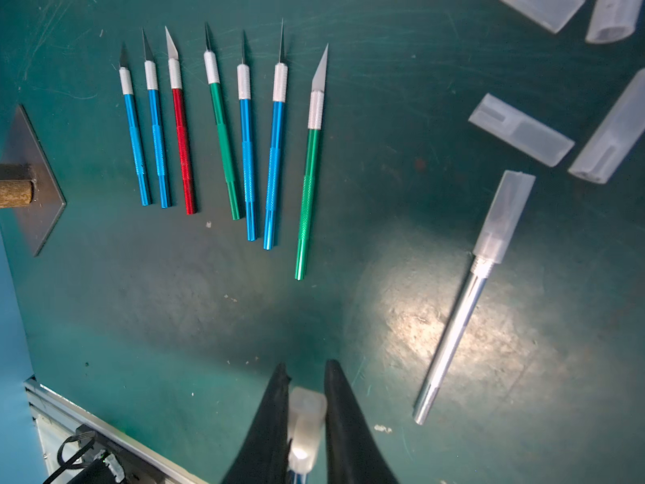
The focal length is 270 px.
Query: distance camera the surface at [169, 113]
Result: 215 millimeters
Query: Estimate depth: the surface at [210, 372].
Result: 254 millimeters
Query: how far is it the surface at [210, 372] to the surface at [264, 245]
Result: 143 millimeters
